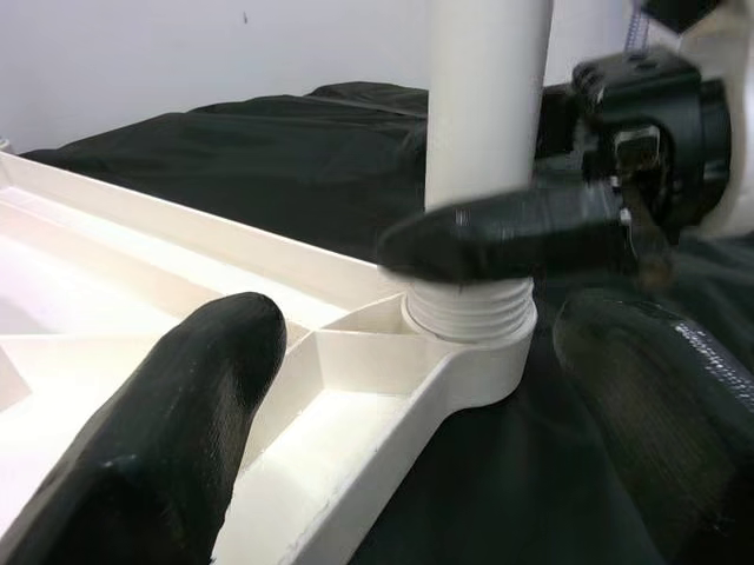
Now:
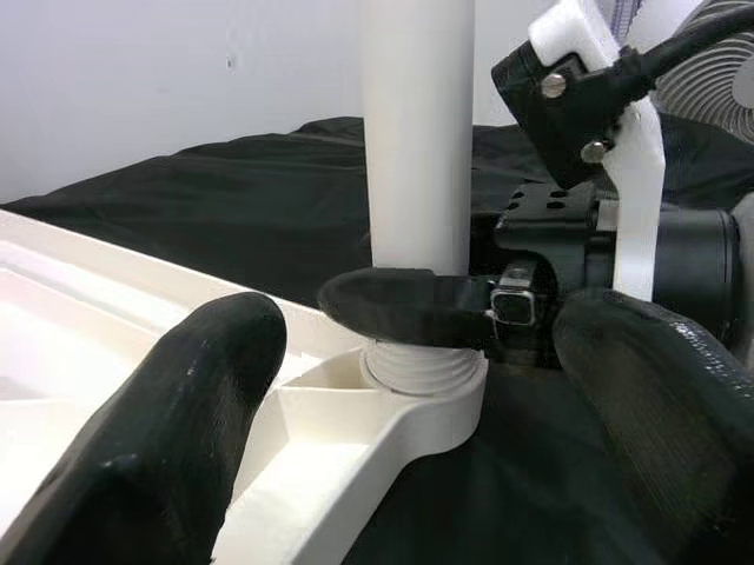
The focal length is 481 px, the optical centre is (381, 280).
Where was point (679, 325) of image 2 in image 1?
on the gripper
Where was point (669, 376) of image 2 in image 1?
on the gripper
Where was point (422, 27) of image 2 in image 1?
out of view
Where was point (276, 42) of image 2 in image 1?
[292, 0]
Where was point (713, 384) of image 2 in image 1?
on the gripper
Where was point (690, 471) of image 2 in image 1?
on the gripper
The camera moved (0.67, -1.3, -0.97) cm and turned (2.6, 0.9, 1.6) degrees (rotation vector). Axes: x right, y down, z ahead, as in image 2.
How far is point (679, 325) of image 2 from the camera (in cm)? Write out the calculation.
Same point in image 1: it moves with the camera, so can't triangulate
Estimated depth ≈ 7.2 cm
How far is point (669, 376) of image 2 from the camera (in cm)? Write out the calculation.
Same point in image 1: it moves with the camera, so can't triangulate
Estimated depth ≈ 6.6 cm
